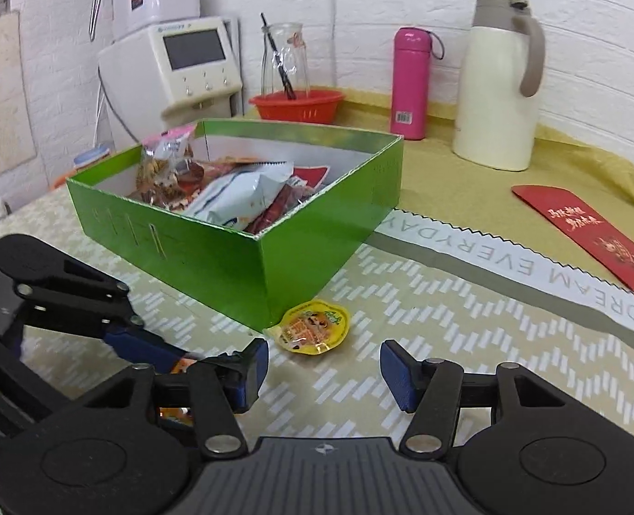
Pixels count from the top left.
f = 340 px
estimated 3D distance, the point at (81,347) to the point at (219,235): 136mm.
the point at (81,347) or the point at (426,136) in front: The point at (81,347).
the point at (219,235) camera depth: 167mm.
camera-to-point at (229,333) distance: 201mm.
